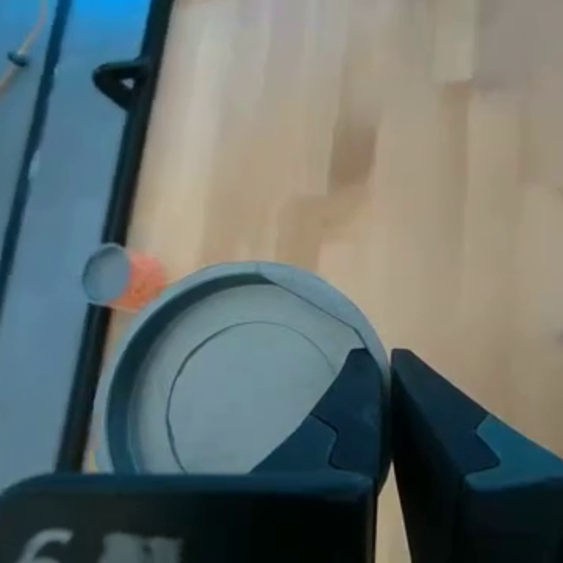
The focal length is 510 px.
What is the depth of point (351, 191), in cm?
52.0
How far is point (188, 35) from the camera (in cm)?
64.2
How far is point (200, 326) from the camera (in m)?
0.121
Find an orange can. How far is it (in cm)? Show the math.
Location: (124, 272)
Endpoints: (115, 309), (131, 252)
Size in the image = sqrt((131 - 115)**2 + (309 - 252)**2) = 59 px
Physical size ~ 6.1 cm
Distance from the camera = focal length * physical size / size in the image = 510 * 6.1 / 59 = 52.7 cm
